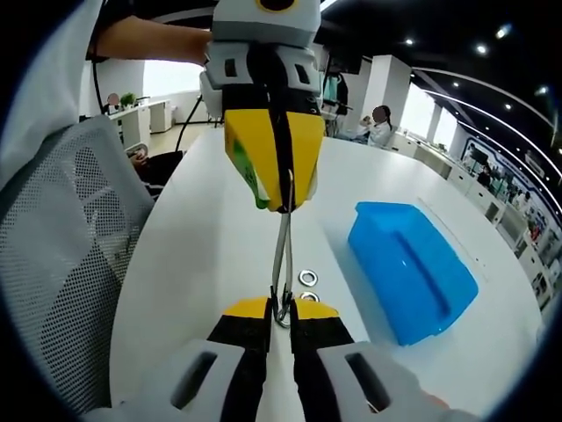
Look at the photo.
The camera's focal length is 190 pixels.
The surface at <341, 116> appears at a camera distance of 83.4 inches.
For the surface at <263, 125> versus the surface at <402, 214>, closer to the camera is the surface at <263, 125>.
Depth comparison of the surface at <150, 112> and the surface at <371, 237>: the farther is the surface at <150, 112>.
